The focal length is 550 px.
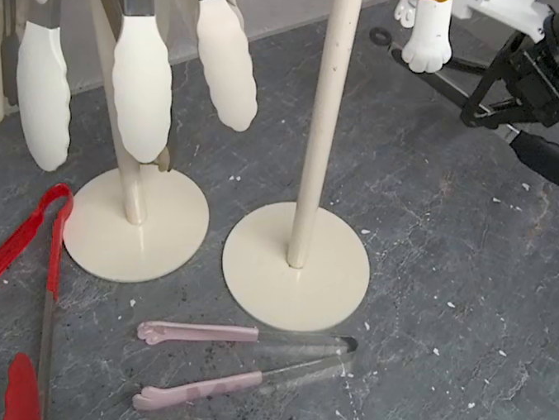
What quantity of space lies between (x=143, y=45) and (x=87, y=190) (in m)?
0.28

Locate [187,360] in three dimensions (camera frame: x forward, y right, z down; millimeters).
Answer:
(466, -75, 114)

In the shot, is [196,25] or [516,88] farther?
[516,88]

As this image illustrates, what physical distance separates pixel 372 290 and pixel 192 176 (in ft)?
0.73

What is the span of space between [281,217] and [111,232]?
166mm

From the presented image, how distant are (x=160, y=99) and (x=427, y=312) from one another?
0.31 metres

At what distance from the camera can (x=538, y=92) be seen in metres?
0.43

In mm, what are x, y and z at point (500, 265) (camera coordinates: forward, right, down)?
(556, 220, 50)

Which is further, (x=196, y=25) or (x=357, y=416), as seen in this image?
(x=357, y=416)

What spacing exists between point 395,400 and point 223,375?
5.51 inches

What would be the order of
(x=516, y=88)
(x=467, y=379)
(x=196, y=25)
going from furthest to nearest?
1. (x=467, y=379)
2. (x=516, y=88)
3. (x=196, y=25)

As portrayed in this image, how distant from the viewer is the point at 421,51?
1.034 ft

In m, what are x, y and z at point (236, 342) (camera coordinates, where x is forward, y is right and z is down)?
(0.480, -0.036, 0.103)

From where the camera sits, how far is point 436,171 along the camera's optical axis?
63.5 centimetres

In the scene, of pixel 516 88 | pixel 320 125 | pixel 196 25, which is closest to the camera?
pixel 196 25

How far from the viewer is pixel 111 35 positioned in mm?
373

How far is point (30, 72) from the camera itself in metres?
0.32

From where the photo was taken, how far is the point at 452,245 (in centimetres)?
56.5

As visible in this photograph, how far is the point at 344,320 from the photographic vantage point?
501mm

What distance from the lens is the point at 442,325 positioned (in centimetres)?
50.7

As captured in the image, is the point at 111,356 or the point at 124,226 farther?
the point at 124,226

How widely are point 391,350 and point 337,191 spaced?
0.18 m

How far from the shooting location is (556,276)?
0.55 metres
